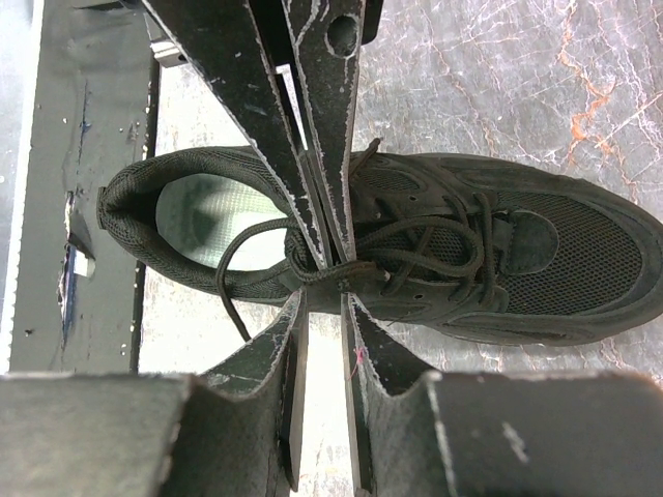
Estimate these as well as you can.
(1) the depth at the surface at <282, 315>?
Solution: Roughly 4.8 in from the viewpoint.
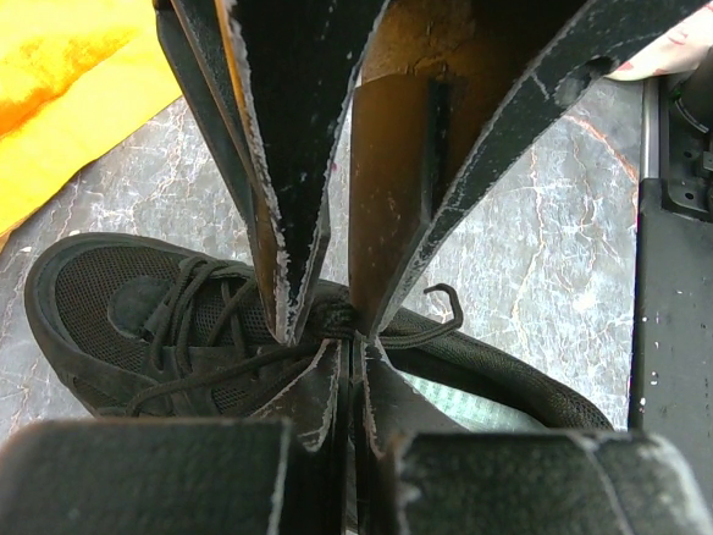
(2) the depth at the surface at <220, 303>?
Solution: Roughly 7.6 in from the viewpoint.
